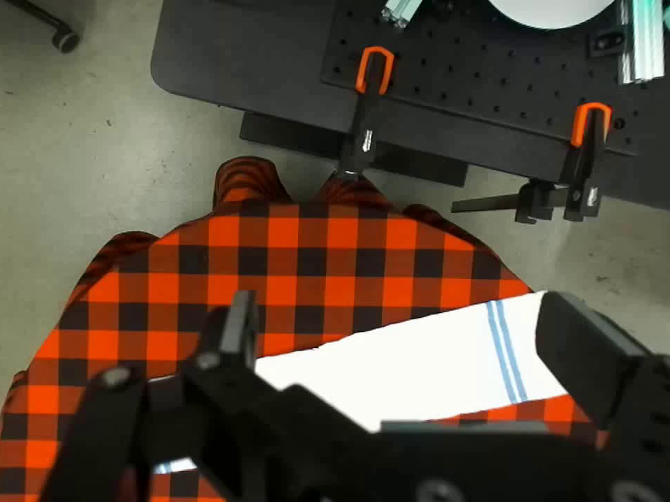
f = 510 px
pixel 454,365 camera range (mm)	738
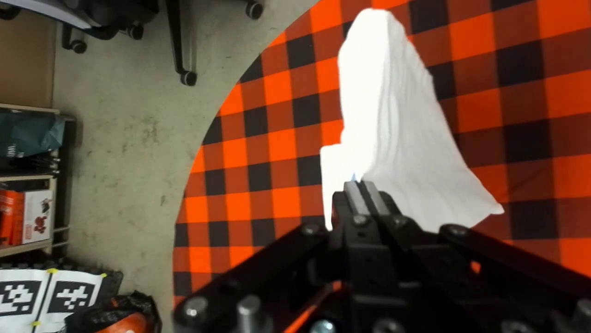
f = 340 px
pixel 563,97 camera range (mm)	342
